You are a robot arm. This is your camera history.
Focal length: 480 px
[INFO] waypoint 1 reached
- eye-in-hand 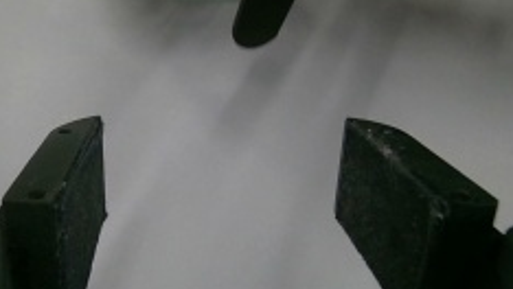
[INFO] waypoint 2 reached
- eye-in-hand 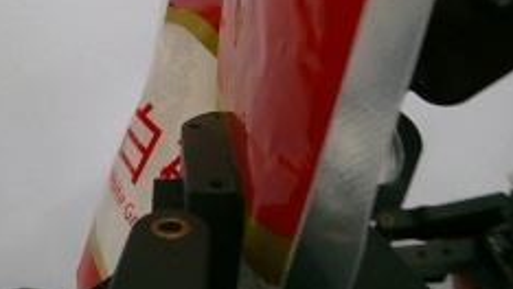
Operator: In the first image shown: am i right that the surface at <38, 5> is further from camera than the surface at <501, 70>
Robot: No
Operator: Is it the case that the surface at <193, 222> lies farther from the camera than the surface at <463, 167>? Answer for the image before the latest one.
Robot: No
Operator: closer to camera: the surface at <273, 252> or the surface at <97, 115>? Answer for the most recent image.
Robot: surface at <273, 252>
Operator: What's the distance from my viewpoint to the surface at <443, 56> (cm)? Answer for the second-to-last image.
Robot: 27.4
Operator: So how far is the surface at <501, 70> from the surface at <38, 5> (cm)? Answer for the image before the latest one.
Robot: 24.6
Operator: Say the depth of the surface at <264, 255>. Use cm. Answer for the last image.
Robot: 7.7
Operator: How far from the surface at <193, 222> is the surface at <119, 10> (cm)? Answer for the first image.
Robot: 9.7
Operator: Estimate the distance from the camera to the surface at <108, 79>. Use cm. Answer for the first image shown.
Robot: 18.3
